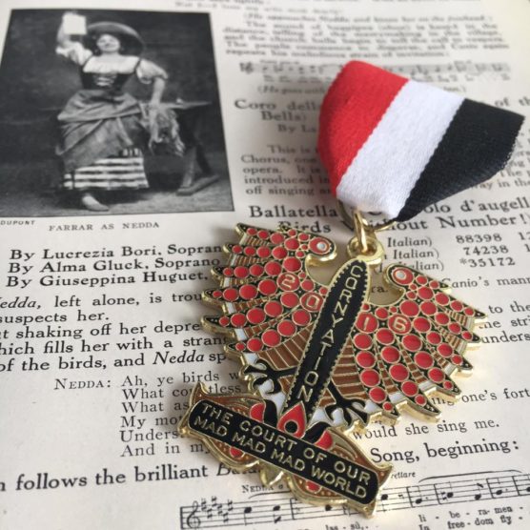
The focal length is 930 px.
**How long is it, the gold medal at (340, 317)?**
A ruler laid along the gold medal at (340, 317) would read about 8.4cm.

**Could you tell me the width of the gold medal at (340, 317)?**
The estimated width of the gold medal at (340, 317) is 5.2cm.

**The striped ribbon at (406, 141) — depth?**
The range from the camera to the striped ribbon at (406, 141) is 20.2cm.

